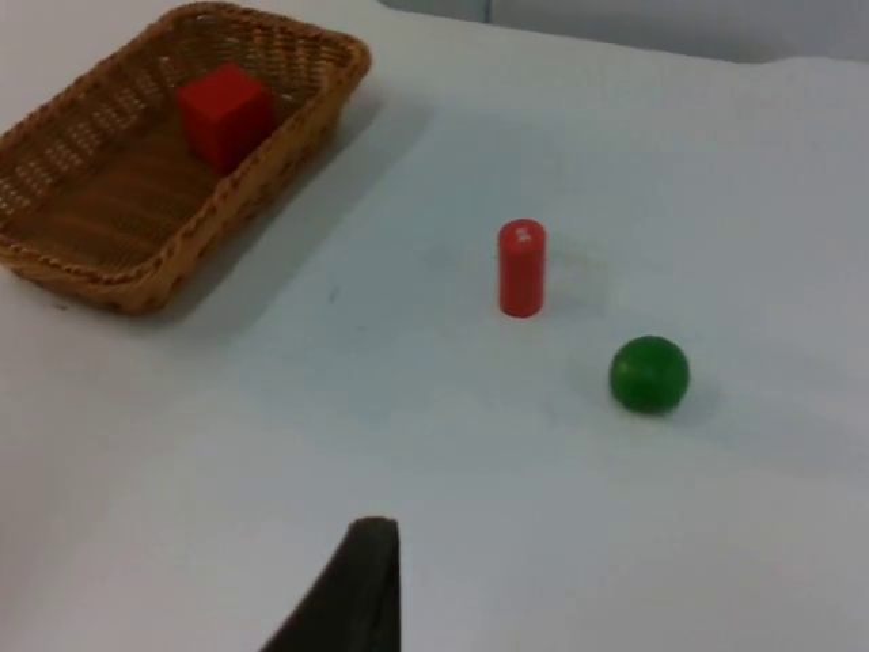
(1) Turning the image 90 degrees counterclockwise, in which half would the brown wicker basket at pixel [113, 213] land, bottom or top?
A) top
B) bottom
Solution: B
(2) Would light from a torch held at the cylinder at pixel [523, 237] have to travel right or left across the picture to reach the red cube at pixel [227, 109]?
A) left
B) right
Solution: A
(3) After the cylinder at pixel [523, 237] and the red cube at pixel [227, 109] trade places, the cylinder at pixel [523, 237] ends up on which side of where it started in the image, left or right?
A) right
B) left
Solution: B
